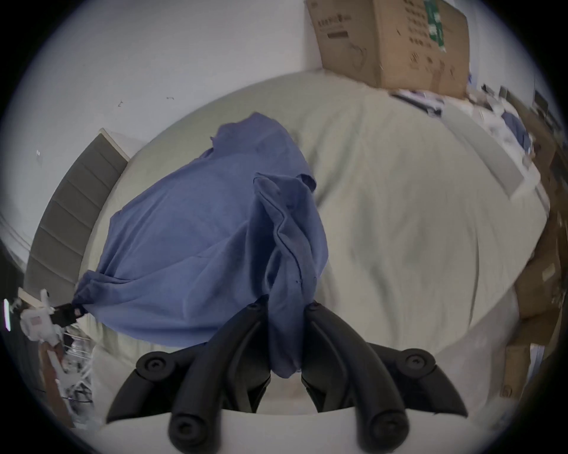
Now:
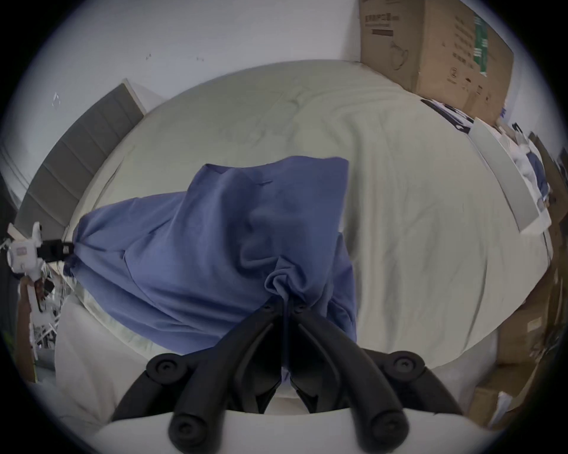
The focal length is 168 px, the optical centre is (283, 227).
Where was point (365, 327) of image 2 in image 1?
[369, 327]
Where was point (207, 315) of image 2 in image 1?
hidden
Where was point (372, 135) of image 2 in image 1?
[346, 144]
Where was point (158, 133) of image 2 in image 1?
[146, 177]
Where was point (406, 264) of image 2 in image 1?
[398, 264]
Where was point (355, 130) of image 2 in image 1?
[330, 142]
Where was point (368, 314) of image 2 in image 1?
[370, 315]
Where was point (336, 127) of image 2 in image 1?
[312, 143]
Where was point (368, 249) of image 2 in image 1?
[360, 258]
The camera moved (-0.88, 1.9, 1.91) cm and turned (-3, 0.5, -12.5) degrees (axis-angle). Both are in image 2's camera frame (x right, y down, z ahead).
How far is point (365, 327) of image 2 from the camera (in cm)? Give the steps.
Same point in image 1: (369, 327)
Lens distortion: too large to triangulate
Estimated depth ≈ 10.8 cm
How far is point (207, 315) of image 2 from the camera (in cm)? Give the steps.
Same point in image 1: hidden, so can't triangulate
Estimated depth ≈ 12.4 cm
